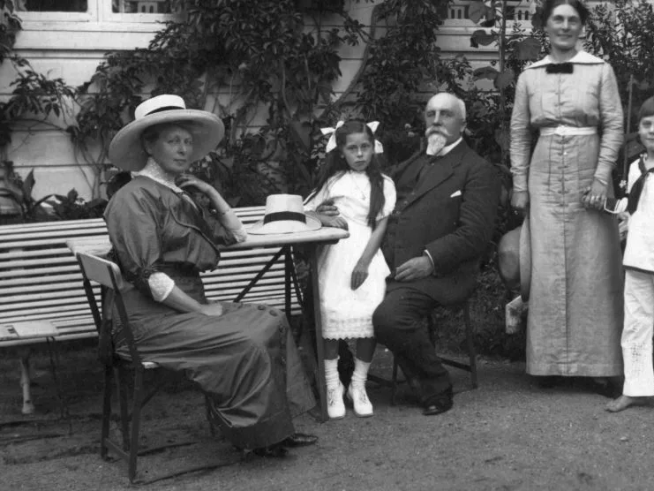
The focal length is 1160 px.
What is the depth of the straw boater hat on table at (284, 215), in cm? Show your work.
Edges: (247, 229), (321, 227)
Actual size: about 33.4 cm
Size in the image = sqrt((321 - 247)^2 + (229 - 227)^2) = 74 px
Distance from the camera = focal length * actual size / size in the image = 1160 * 33.4 / 74 = 523.6 cm
